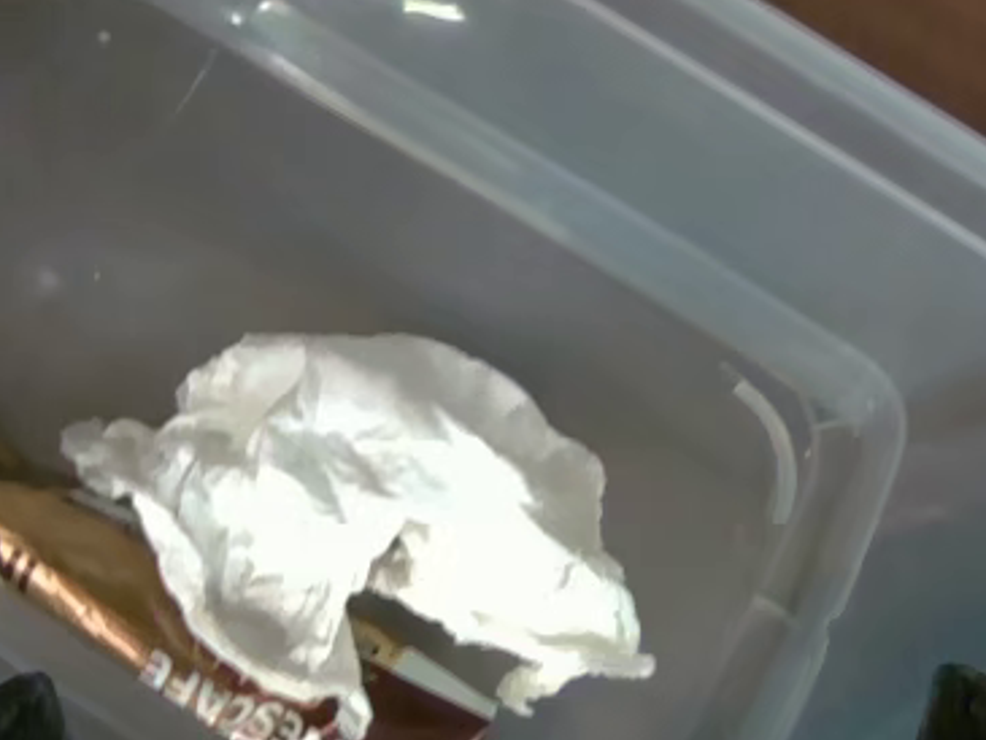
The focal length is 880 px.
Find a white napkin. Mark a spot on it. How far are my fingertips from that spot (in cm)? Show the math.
Where the fingertips would meet: pixel (493, 718), depth ≈ 9.5 cm
White napkin: pixel (352, 468), depth ≈ 17.1 cm
Forward = object depth - fingertip depth = 17.1 - 9.5 = 7.6 cm
Right of the fingertips ≈ -2.8 cm
Down from the fingertips ≈ -2.2 cm
Total distance = sqrt(forward^2 + right^2 + down^2) = sqrt(7.6^2 + (-2.8)^2 + (-2.2)^2) = 8.4 cm
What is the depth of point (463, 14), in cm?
19.4
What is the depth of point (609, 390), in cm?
23.7
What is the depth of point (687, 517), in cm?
23.3
